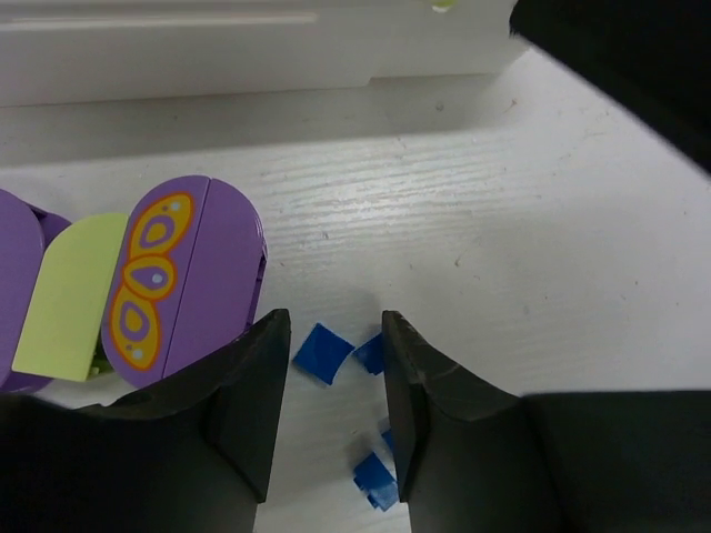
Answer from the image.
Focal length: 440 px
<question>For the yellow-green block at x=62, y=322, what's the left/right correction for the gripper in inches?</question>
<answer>Measured left/right from the fingertips, the yellow-green block at x=62, y=322 sits 2.9 in left.</answer>
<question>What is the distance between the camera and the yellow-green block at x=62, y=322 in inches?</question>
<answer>The camera is separated from the yellow-green block at x=62, y=322 by 4.6 in.</answer>
